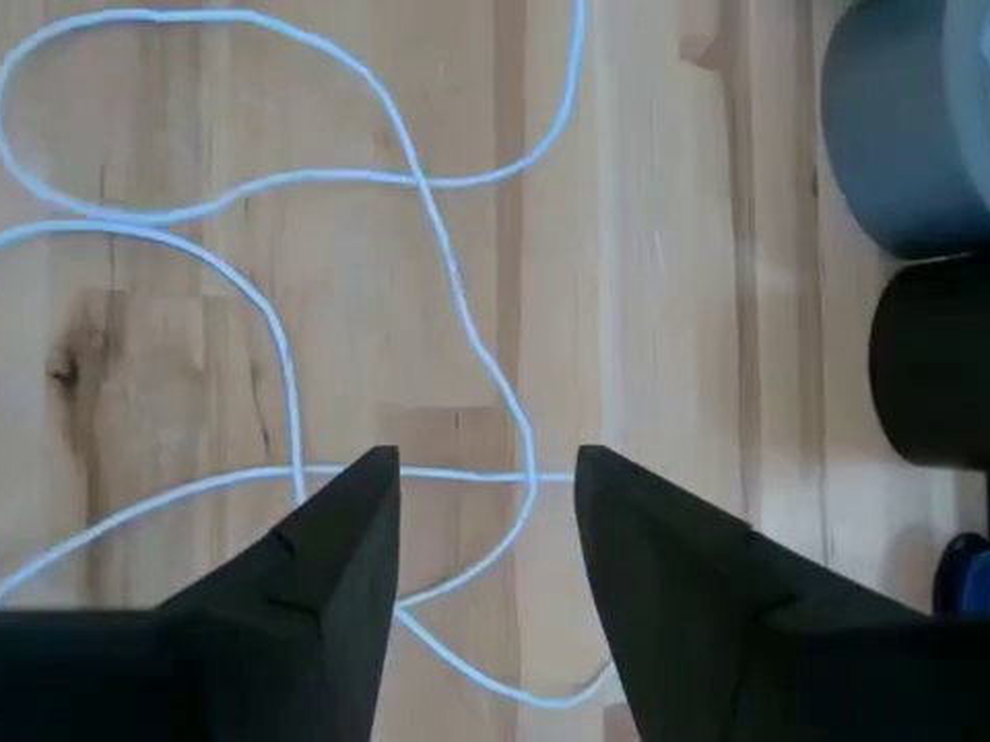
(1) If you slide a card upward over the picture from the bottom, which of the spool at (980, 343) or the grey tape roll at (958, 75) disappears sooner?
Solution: the spool
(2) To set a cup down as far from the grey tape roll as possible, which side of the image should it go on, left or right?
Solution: left
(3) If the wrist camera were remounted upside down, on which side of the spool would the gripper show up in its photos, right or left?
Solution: right
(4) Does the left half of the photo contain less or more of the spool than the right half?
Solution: less
